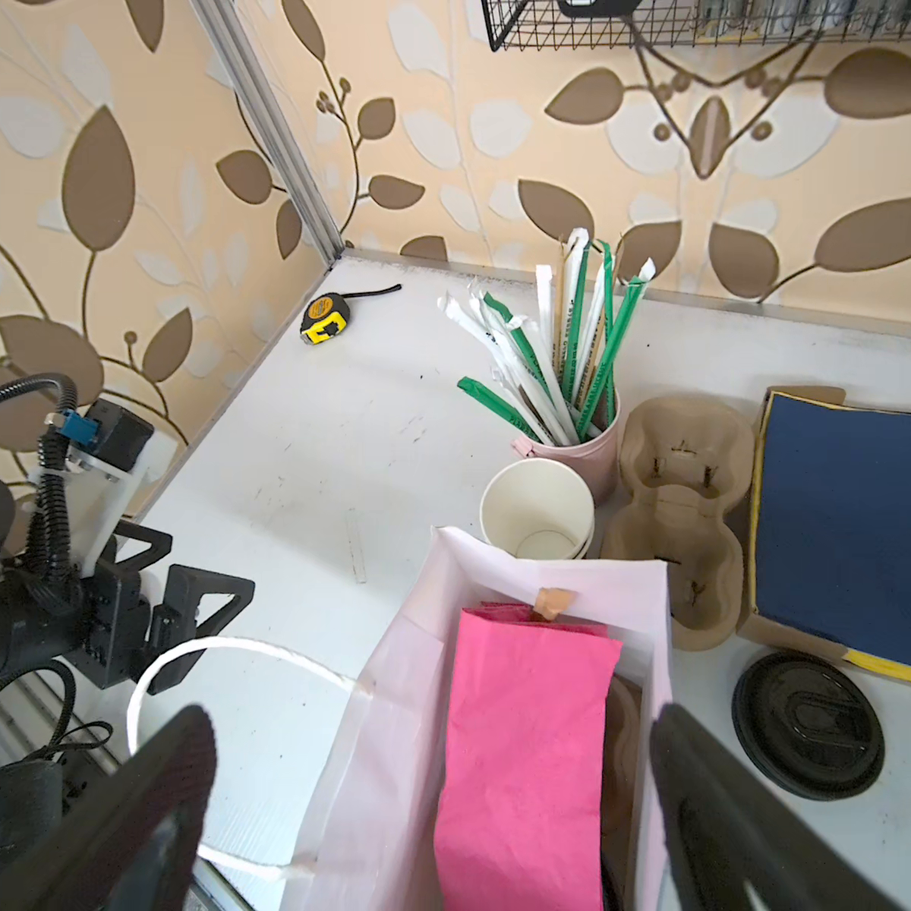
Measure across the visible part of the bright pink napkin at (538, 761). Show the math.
Actual span ≈ 7.9 cm
Opposite edges: (446, 755), (601, 766)
Apparent span = √((601 - 446)² + (766 - 755)²) = 155 px
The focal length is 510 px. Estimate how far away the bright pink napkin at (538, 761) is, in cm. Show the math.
Depth = focal length × actual span / apparent span = 510 × 7.9 / 155 = 26.0 cm
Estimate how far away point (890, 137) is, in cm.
43.4
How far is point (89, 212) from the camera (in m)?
0.623
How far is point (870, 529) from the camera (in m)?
0.385
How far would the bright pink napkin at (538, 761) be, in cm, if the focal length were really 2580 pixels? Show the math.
Depth = focal length × actual span / apparent span = 2580 × 7.9 / 155 = 131.5 cm
